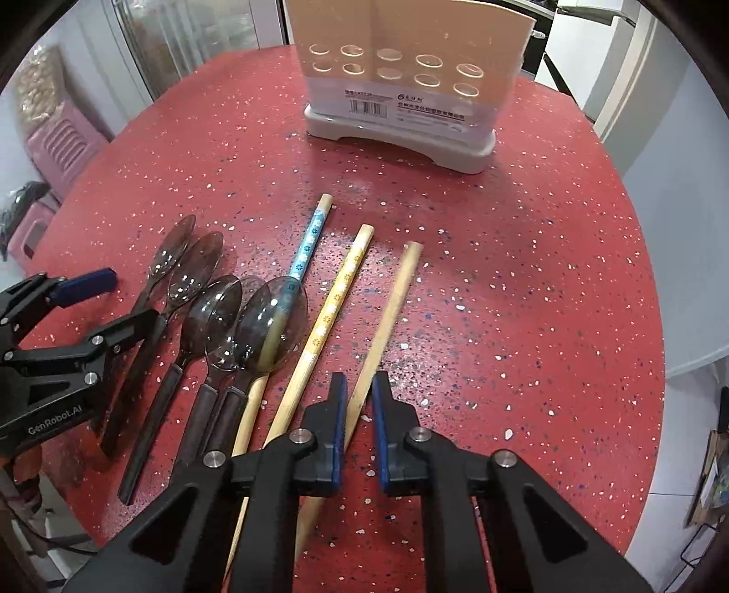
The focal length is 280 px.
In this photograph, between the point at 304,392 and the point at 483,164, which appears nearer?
the point at 304,392

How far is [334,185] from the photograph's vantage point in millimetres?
176

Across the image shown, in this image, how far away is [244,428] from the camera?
11.7 cm

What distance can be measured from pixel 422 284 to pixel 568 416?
11.5cm

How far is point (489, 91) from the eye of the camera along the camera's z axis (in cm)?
11.4

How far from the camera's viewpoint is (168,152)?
0.216 meters

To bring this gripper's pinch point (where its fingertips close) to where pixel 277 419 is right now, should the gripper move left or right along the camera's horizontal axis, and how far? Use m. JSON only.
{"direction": "left", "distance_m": 0.038}

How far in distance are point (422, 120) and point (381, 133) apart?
3.3 centimetres

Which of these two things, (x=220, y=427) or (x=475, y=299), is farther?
(x=475, y=299)

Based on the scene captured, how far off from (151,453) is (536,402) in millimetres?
216

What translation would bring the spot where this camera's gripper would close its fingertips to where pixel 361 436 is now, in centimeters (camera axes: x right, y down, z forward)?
(0.1, 2.1, -0.9)

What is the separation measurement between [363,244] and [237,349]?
0.285ft

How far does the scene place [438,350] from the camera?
0.133 meters

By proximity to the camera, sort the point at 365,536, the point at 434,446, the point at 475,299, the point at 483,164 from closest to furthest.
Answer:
1. the point at 434,446
2. the point at 365,536
3. the point at 475,299
4. the point at 483,164

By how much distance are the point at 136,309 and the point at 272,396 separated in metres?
0.113

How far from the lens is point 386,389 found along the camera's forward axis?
10.3cm

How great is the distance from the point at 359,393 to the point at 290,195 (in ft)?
0.438

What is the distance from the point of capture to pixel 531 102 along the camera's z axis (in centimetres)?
24.4

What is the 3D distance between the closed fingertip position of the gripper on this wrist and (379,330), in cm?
3.0

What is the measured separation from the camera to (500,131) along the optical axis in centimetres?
20.6

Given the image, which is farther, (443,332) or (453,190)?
(453,190)

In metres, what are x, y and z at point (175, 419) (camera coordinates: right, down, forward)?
(-0.100, 0.059, 0.123)

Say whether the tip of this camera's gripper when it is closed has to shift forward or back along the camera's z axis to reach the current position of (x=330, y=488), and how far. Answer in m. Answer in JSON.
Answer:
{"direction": "back", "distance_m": 0.069}

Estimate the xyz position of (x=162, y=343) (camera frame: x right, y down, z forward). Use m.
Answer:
(-0.117, 0.019, 0.139)

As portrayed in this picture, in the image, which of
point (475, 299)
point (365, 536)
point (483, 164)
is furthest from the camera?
point (483, 164)

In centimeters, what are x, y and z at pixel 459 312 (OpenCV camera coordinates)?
(5.3, 0.0, 14.0)

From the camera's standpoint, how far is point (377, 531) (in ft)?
0.334
